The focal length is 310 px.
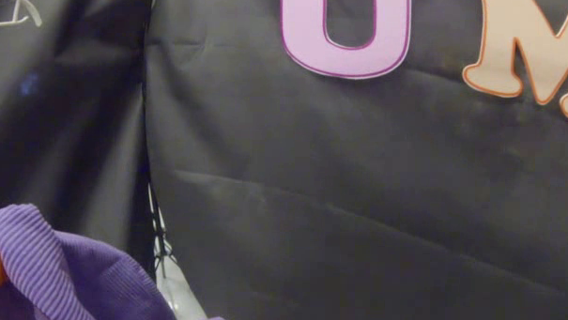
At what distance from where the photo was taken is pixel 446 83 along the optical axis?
19.07 inches

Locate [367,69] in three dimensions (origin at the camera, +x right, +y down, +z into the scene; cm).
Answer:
(15.6, -19.8, 52.7)

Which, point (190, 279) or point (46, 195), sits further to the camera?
point (190, 279)

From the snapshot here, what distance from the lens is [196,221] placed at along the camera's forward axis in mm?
740

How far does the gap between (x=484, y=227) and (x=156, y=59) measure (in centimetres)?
85.9

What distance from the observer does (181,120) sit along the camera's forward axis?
69.2cm

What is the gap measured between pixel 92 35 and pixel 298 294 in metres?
0.865

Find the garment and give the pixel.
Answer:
[77, 312]

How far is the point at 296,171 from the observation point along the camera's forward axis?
611 millimetres

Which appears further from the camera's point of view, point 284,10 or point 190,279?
point 190,279

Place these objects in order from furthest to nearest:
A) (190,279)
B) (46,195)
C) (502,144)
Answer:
(190,279)
(46,195)
(502,144)

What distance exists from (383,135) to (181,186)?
1.661ft

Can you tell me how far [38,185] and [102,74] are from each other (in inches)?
13.02

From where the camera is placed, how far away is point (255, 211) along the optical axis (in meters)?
0.663

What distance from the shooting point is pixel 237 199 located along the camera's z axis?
67.6 cm

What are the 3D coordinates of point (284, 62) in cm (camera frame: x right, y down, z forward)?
(0.2, -22.9, 58.1)

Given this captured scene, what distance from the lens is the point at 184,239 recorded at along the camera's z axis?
0.773 metres

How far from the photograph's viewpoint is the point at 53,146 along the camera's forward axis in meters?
0.526
